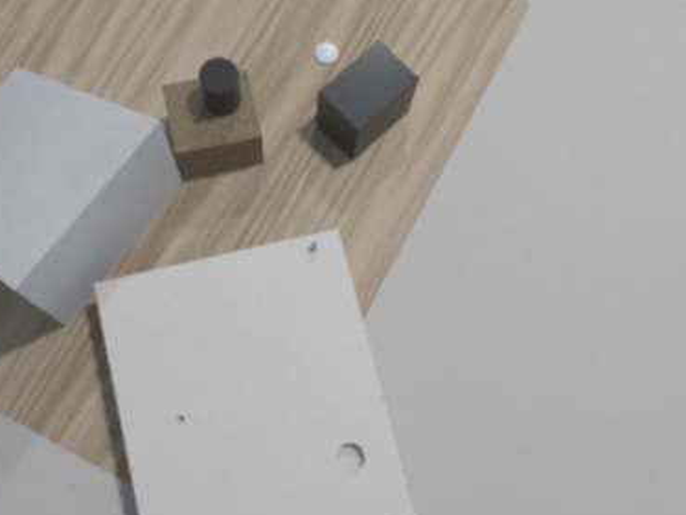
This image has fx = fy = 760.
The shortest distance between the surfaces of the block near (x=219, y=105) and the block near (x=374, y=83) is 44 millimetres.
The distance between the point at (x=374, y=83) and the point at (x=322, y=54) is 80 millimetres.
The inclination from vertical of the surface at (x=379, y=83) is 90°.
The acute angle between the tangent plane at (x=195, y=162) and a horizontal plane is 90°.
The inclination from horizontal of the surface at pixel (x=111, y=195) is 89°.
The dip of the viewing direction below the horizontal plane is 73°.
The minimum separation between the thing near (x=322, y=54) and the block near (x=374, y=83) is 28 millimetres.
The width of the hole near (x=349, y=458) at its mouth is 19 millimetres.
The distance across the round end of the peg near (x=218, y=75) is 26 millimetres.
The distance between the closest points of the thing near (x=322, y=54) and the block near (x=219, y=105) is 62 millimetres.
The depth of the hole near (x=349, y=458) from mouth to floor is 8 millimetres.
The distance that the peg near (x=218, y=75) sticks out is 32 millimetres.
